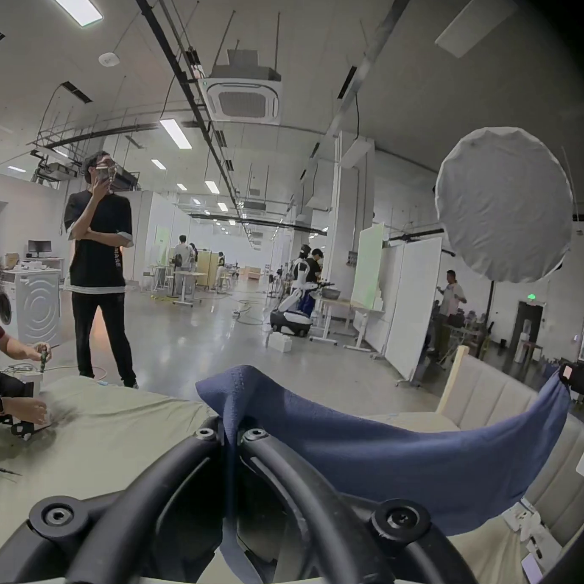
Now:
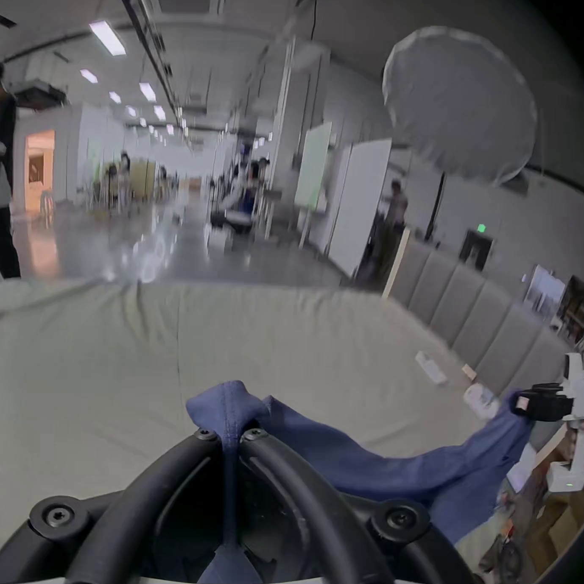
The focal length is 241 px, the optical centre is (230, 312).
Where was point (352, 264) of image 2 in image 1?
[409, 367]
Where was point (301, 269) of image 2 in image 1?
[357, 374]
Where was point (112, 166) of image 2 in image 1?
[178, 255]
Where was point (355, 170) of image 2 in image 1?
[409, 267]
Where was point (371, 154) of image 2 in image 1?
[423, 252]
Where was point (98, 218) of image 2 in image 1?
[161, 303]
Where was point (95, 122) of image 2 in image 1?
[164, 209]
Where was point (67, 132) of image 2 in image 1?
[137, 216]
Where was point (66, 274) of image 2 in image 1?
hidden
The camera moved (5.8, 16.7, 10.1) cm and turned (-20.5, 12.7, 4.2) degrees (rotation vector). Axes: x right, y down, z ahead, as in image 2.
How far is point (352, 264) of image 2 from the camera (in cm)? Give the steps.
Match in image 1: (409, 367)
Lens distortion: too large to triangulate
Estimated depth ~ 275.2 cm
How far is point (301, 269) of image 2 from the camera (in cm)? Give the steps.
Match in image 1: (357, 374)
Lens distortion: too large to triangulate
Estimated depth ~ 288.4 cm
